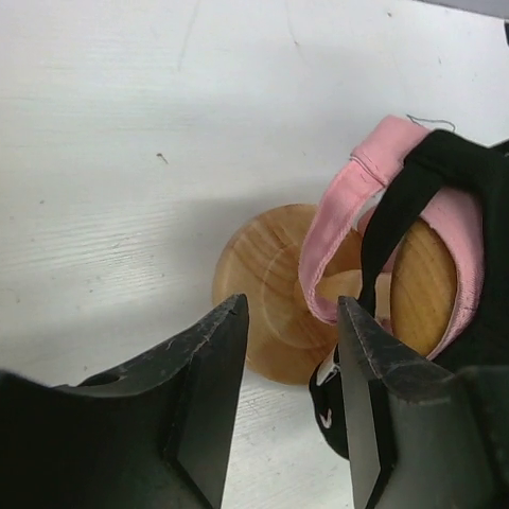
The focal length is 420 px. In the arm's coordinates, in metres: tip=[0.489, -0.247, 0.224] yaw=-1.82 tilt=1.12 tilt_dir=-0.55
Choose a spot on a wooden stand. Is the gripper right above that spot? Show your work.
Wooden stand: pixel (290, 341)
Going straight down, the gripper lands at: (168, 313)
Offset right in the image ≈ 0.092 m
Offset up in the image ≈ -0.022 m
Image right, in the arm's axes = (cos(yaw), sin(yaw)) = (cos(-1.82), sin(-1.82)) = (-0.247, -0.969)
Image up, in the arm's axes = (-sin(yaw), cos(yaw)) = (0.969, -0.247)
Move = offset right × image right + offset up × image up = 0.092 × (-0.247, -0.969) + (-0.022) × (0.969, -0.247) = (-0.044, -0.084) m
Target = tip + move = (0.489, -0.247) + (-0.044, -0.084) = (0.445, -0.331) m
Length of the move = √((-0.044)² + (-0.084)²) = 0.095 m
Lined up (within 0.02 m)? 0.095 ≥ 0.02, so no
